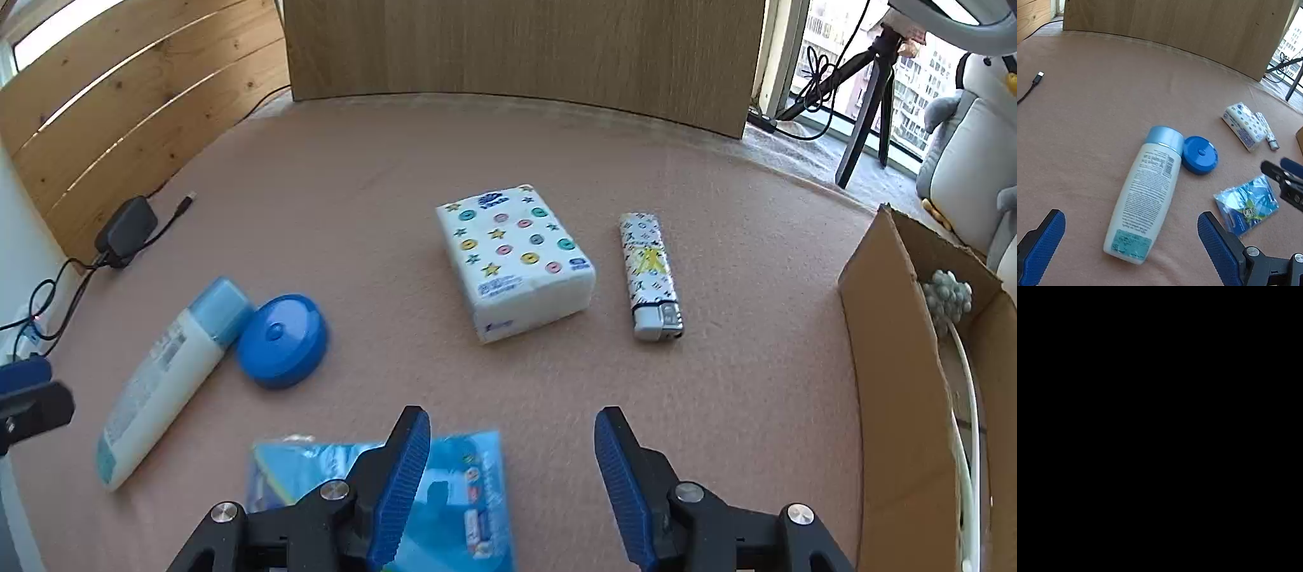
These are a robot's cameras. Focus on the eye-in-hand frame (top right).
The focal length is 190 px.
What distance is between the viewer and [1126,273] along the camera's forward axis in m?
0.134

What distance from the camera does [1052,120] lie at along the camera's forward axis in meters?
0.205

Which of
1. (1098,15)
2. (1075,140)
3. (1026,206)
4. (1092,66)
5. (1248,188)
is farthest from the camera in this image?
(1098,15)

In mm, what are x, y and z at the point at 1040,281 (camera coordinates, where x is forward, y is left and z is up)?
(104, 100, -121)

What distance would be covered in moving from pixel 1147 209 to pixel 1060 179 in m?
0.094

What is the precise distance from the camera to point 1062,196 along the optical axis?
0.158 meters

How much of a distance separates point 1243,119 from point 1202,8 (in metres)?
0.292

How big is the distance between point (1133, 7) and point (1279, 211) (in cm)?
49.0

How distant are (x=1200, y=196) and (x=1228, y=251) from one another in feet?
0.436

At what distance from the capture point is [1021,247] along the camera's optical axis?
0.185 ft

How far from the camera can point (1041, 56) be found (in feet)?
0.922

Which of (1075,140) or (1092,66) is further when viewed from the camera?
(1092,66)

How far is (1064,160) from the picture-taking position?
0.180 meters

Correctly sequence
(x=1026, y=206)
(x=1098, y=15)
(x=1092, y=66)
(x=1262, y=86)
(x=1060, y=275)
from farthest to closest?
(x=1262, y=86) → (x=1098, y=15) → (x=1092, y=66) → (x=1026, y=206) → (x=1060, y=275)

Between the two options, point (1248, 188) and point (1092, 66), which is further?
point (1092, 66)

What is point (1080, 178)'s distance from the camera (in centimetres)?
17.5

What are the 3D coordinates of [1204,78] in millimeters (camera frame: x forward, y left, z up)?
(364, -94, 134)

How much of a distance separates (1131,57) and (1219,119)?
0.202 metres

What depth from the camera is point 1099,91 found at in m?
0.256

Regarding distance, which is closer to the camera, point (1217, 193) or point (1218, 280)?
point (1218, 280)

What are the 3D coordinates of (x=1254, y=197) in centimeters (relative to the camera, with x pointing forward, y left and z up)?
(21.9, -12.7, -6.7)

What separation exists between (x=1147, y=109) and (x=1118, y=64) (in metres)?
0.121

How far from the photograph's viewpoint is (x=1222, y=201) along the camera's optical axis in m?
0.201
